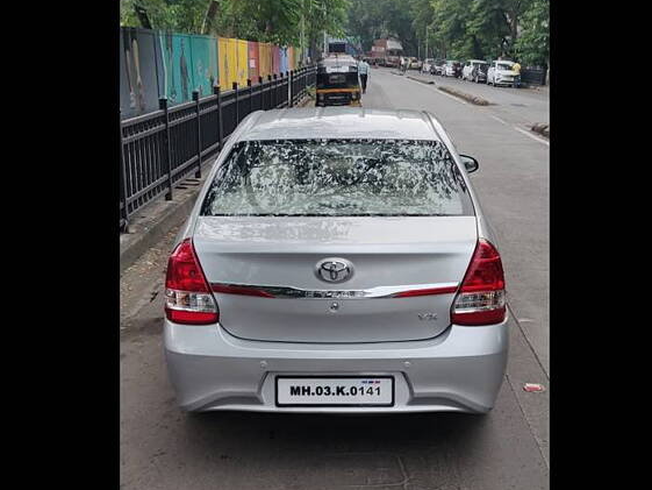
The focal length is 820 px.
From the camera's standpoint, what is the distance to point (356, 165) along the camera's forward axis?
4146 millimetres

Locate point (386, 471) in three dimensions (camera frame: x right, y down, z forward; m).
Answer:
(0.27, 1.02, 3.67)

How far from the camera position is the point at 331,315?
3454mm

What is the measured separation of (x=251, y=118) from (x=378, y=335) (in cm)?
194

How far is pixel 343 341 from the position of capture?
3483 millimetres

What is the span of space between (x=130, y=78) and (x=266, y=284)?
9.70 meters

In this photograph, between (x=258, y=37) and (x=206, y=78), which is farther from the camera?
(x=258, y=37)

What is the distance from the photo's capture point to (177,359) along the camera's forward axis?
140 inches

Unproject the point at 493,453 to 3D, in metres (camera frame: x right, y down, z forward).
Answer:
(0.79, 0.98, 3.85)

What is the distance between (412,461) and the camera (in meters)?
3.77

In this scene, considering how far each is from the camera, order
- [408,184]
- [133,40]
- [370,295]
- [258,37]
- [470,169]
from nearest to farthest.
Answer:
[370,295] → [408,184] → [470,169] → [133,40] → [258,37]

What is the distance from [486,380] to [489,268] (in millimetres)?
484

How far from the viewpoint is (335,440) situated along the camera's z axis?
3976mm

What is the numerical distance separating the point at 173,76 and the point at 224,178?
11.9m

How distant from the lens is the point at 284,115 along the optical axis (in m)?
4.91

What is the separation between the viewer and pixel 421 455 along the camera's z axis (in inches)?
151

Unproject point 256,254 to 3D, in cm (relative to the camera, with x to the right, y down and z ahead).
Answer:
(-30, 4, 346)

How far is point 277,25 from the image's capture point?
21940mm

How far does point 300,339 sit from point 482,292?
0.82 m

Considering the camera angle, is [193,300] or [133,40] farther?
[133,40]

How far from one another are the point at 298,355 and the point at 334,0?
1704 inches

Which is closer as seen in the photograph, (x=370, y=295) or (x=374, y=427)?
(x=370, y=295)

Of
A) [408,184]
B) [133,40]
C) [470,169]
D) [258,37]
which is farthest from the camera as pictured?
[258,37]
